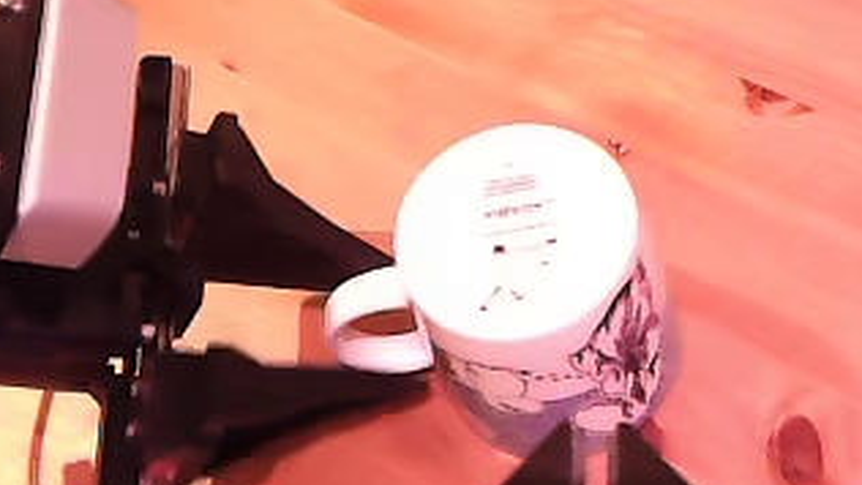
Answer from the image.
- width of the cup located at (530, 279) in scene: 96 millimeters
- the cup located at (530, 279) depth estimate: 345 millimeters
